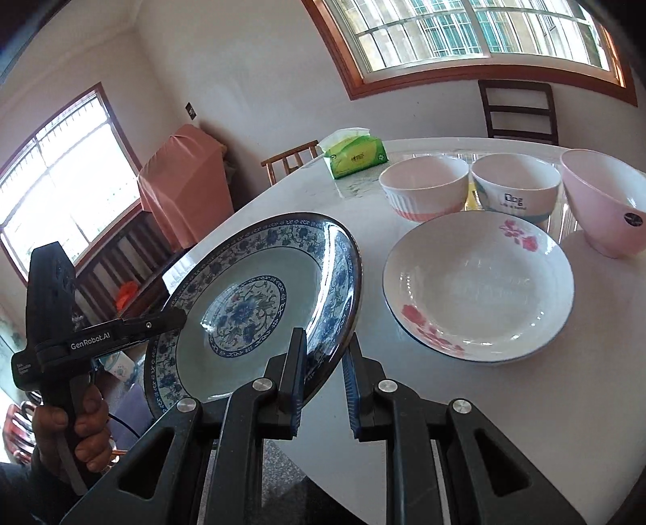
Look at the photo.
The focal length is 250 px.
Estimate the depth separation of the blue-and-white floral plate at (x=250, y=299) relative to the spot at (x=339, y=446).
a: 4.5 cm b: 7.7 cm c: 13.3 cm
Answer:
a
How much distance separates the camera from the green tissue pack at (x=355, y=156)?
a: 86.1 cm b: 27.9 cm c: 49.1 cm
Answer:
c
Of the spot at (x=203, y=119) and the spot at (x=142, y=326), which sits deeper in the scene?
a: the spot at (x=142, y=326) b: the spot at (x=203, y=119)
Answer:
b
